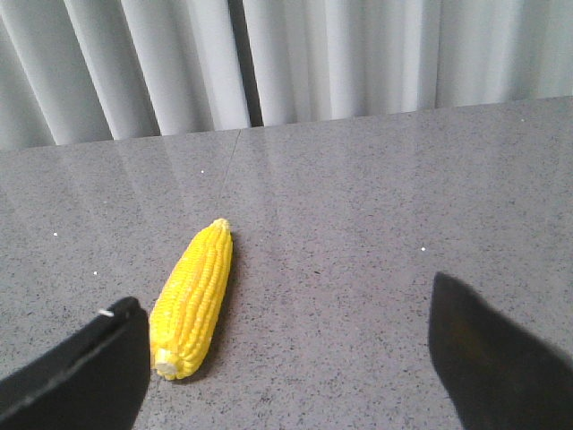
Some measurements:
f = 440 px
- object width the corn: 5 cm.
